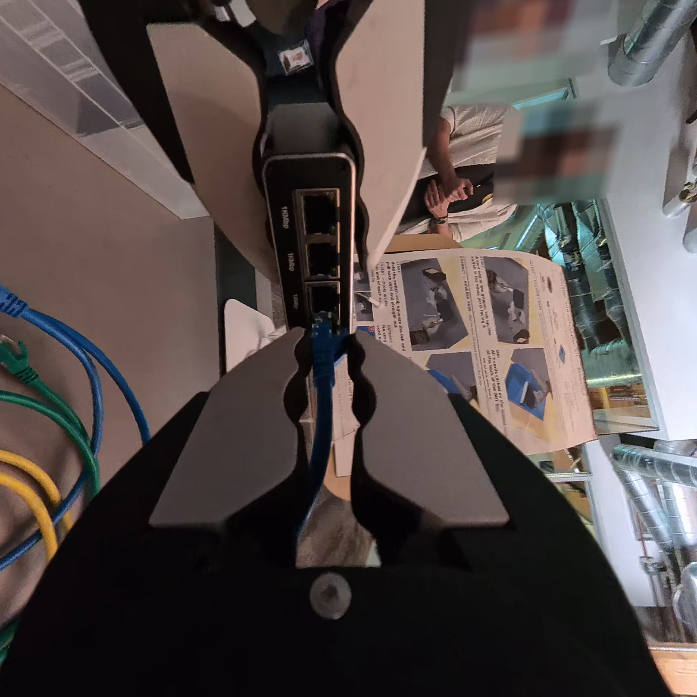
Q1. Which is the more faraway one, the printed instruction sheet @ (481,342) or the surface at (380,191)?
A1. The printed instruction sheet @ (481,342).

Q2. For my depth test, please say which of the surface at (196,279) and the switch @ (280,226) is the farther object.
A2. The surface at (196,279).

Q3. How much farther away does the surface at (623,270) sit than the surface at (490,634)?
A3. 247.4 centimetres.

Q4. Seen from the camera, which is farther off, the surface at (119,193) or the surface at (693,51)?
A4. The surface at (693,51).

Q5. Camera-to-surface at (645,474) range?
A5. 269.9 centimetres.

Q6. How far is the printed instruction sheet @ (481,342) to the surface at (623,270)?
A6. 274.0 centimetres.

